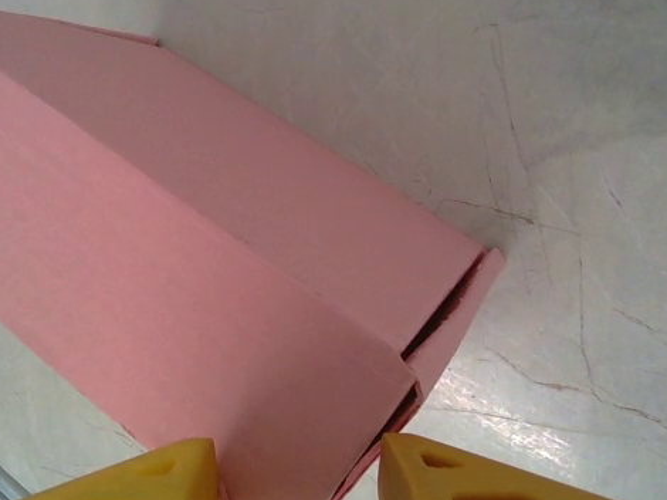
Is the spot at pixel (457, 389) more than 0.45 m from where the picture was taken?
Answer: no
